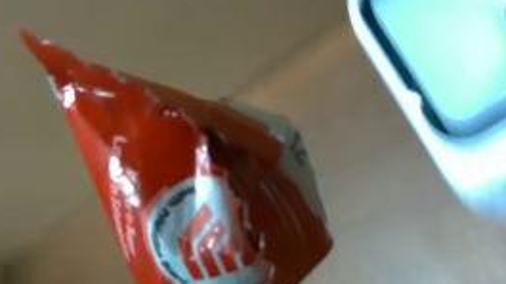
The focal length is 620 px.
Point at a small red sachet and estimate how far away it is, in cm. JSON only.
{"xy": [199, 166], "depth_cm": 6.9}
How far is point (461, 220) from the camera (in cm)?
31.4
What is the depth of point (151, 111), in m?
0.07
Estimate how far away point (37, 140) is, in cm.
52.7
